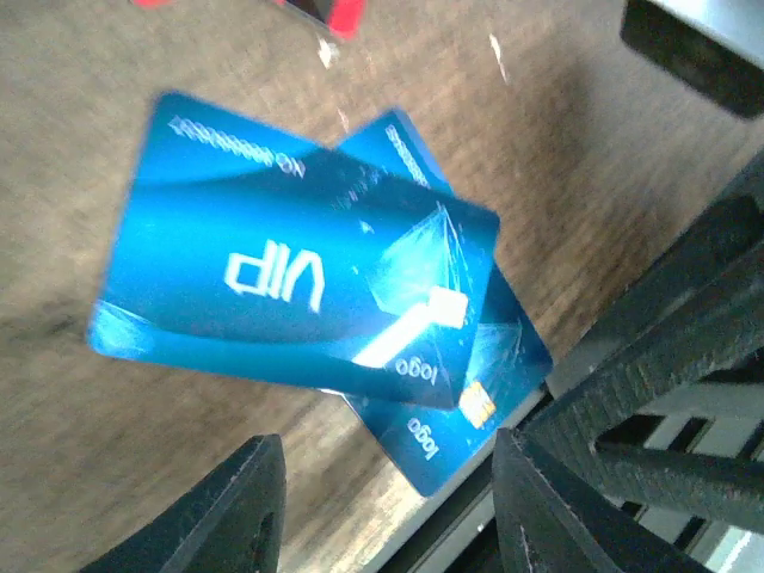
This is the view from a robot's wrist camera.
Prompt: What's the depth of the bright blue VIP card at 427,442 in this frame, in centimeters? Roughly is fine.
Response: Around 12 centimeters.

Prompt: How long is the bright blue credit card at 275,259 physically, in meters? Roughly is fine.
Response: Looks like 0.09 meters.

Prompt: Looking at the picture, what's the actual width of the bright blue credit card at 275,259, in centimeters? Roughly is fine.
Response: I'd say 5 centimeters.

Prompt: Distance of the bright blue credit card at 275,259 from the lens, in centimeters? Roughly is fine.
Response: Somewhere near 10 centimeters.

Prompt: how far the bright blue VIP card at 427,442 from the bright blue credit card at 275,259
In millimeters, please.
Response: Straight line: 60 millimeters.

